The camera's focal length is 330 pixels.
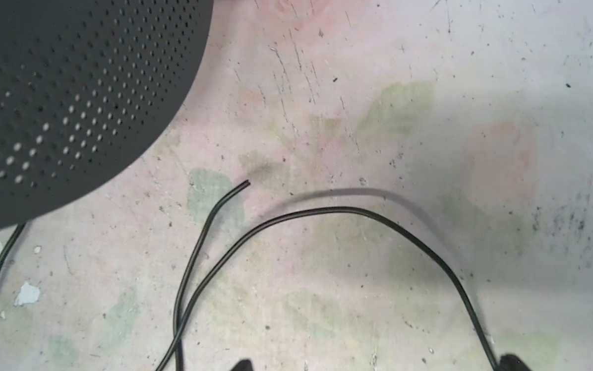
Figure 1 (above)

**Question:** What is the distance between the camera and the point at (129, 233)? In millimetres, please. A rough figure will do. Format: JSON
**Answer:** {"result_mm": 229}

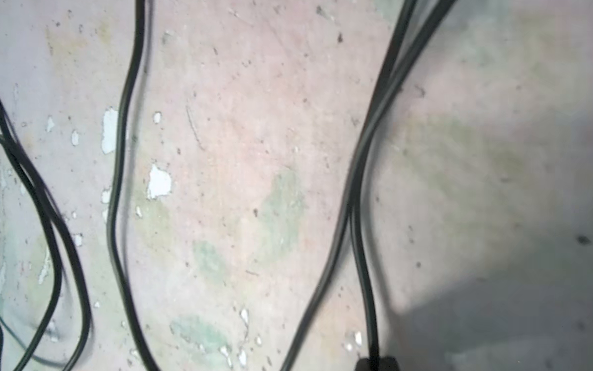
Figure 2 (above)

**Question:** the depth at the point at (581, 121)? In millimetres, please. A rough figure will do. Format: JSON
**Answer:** {"result_mm": 63}

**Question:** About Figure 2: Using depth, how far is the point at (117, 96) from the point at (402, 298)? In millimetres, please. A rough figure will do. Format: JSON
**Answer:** {"result_mm": 145}

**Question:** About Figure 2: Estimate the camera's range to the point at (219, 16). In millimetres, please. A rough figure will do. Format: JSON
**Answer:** {"result_mm": 126}

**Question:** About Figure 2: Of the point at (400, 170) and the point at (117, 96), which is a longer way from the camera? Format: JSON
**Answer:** {"result": "point at (117, 96)"}

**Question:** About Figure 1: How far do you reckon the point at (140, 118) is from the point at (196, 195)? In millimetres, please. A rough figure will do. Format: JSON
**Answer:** {"result_mm": 57}

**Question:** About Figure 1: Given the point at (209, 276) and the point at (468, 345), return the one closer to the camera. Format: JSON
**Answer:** {"result": "point at (468, 345)"}

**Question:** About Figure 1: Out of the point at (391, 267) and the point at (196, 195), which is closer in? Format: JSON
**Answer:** {"result": "point at (391, 267)"}

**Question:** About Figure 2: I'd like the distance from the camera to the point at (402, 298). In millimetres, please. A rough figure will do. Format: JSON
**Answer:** {"result_mm": 94}

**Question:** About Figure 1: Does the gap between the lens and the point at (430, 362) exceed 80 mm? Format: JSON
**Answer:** {"result": true}

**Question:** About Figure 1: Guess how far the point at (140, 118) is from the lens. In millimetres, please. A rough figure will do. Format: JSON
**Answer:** {"result_mm": 175}

